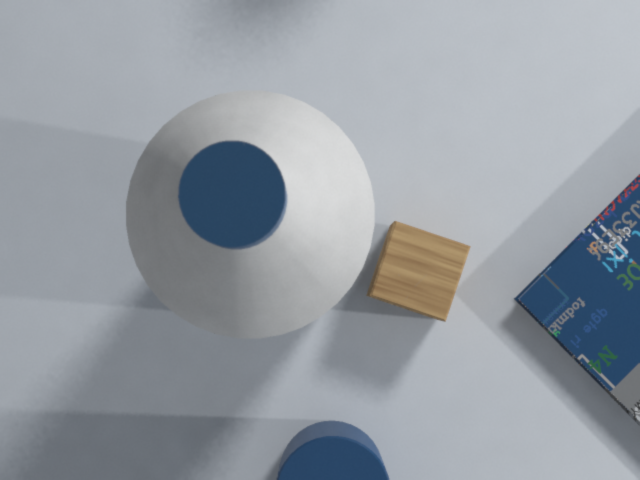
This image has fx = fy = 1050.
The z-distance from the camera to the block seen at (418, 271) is 56.0 cm.
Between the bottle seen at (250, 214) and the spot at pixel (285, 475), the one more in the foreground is the bottle seen at (250, 214).
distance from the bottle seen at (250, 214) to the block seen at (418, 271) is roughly 27.8 cm
